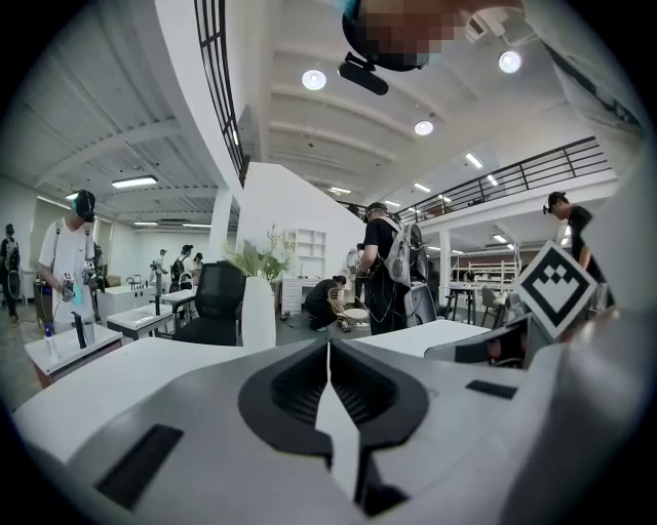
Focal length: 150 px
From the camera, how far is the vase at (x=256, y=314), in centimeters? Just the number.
30.4

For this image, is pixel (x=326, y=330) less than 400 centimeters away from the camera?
yes

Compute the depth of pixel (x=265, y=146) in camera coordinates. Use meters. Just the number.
5.122

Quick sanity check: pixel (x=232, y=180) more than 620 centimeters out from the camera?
no

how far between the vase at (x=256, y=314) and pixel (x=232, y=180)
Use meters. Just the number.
3.406

